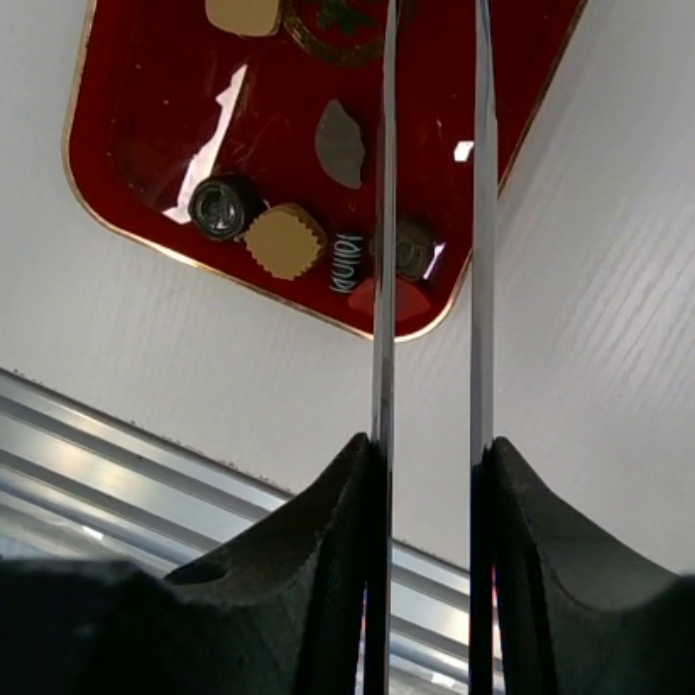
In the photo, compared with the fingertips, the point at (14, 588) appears lower.
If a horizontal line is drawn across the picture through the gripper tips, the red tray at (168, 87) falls above it.
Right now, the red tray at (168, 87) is 20 cm from the gripper tips.
